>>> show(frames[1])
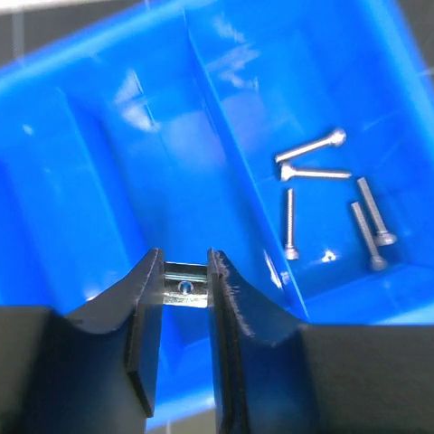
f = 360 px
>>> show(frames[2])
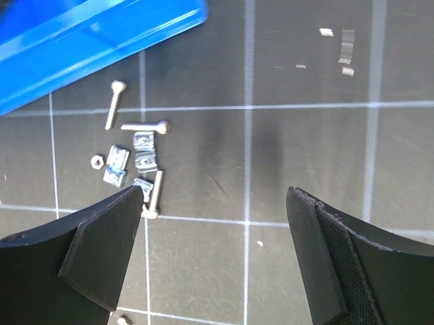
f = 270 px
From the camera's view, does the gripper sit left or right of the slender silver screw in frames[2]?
right
